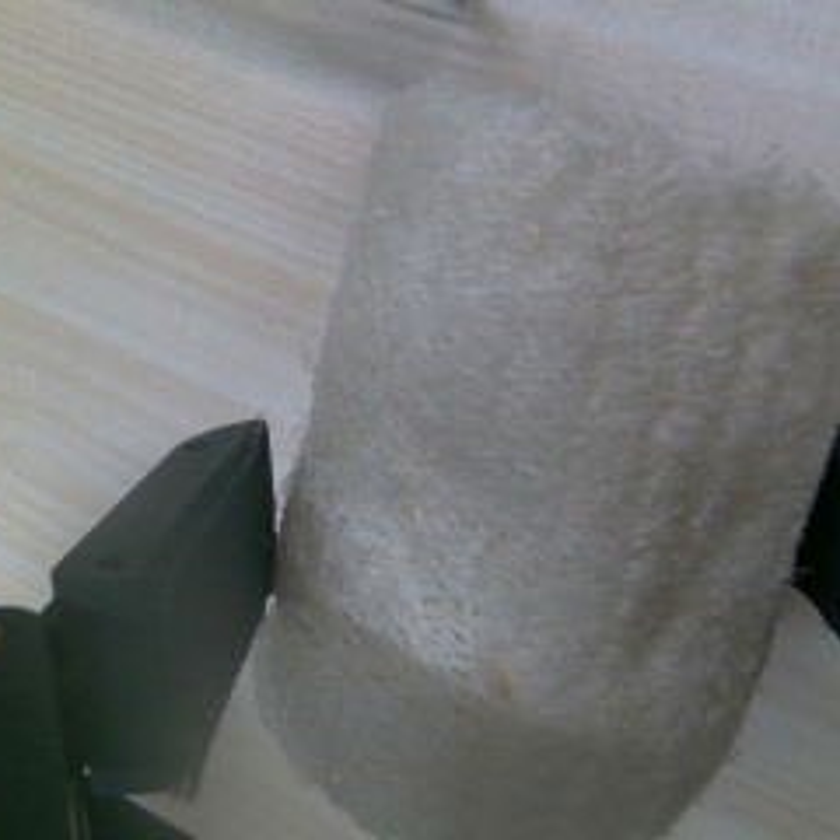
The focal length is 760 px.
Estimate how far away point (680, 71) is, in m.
0.116
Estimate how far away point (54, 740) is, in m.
0.052
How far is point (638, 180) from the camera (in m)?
0.064
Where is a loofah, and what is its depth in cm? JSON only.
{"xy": [586, 355], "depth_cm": 6.6}
